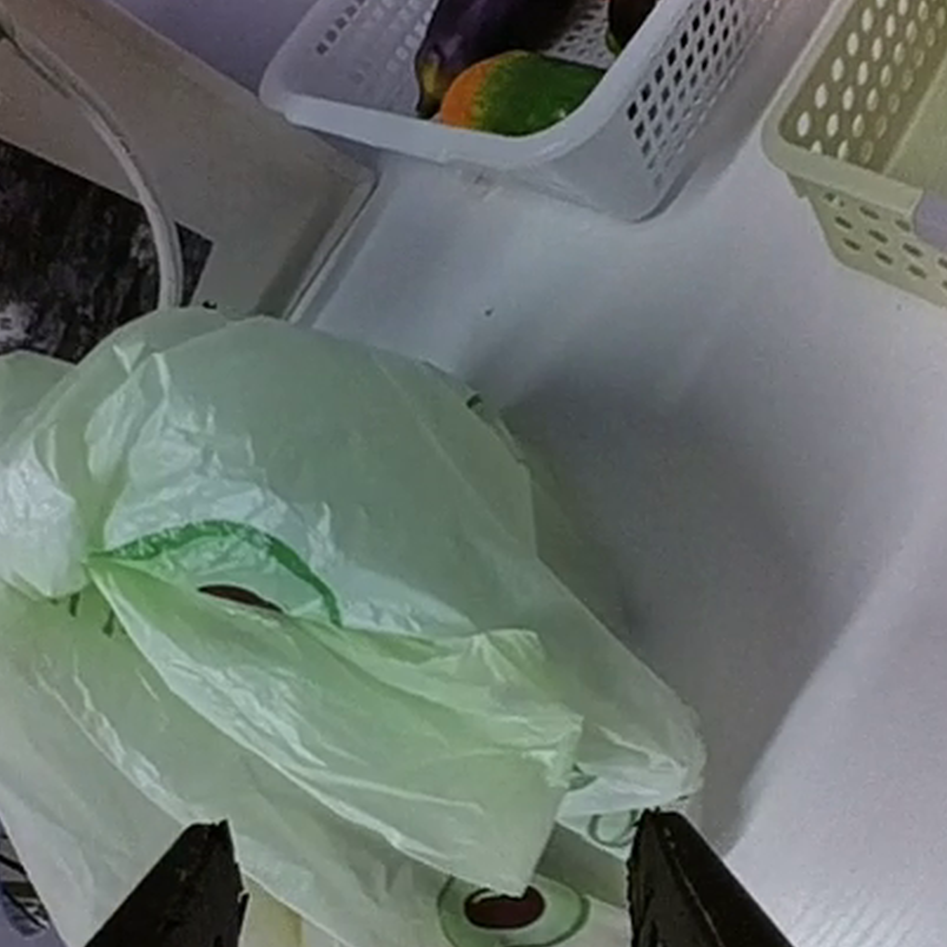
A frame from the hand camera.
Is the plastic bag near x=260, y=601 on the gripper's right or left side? left
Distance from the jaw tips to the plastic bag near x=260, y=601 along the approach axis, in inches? 2.4
